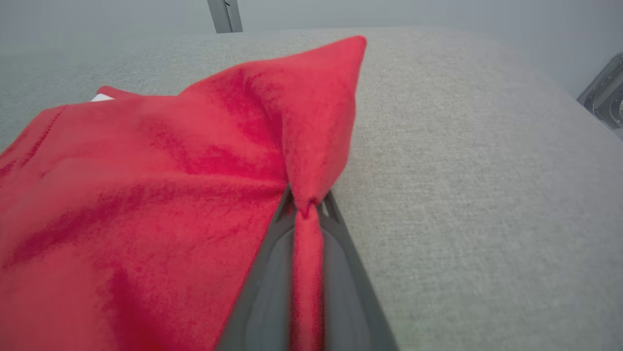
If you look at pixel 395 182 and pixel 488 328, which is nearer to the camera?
pixel 488 328

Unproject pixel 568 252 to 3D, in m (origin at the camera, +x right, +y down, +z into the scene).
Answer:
(0.135, 0.041, 0.115)

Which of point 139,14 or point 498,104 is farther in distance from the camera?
point 139,14

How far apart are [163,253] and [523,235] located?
180 mm

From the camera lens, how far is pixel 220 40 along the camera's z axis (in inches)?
10.82

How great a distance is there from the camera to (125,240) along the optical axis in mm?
110

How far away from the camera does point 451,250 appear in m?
0.117

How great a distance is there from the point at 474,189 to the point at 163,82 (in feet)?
0.833

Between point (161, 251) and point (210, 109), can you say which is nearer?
point (161, 251)

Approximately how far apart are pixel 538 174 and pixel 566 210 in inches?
1.01

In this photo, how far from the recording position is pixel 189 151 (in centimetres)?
13.3

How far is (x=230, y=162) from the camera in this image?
128 mm

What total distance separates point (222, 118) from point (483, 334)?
167 millimetres

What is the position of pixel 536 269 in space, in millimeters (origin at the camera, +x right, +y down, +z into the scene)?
(111, 47, 110)

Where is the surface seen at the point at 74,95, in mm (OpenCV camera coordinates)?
(-207, -70, 201)

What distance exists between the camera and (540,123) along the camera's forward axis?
177 mm

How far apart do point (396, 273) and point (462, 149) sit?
0.324 feet

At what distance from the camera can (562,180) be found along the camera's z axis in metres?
0.143

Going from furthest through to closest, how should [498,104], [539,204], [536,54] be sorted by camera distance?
[536,54] → [498,104] → [539,204]

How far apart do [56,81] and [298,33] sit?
25.7 centimetres

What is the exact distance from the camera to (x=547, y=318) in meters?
0.098

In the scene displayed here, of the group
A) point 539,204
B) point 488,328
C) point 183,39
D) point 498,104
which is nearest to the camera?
point 488,328

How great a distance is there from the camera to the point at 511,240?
0.120 meters
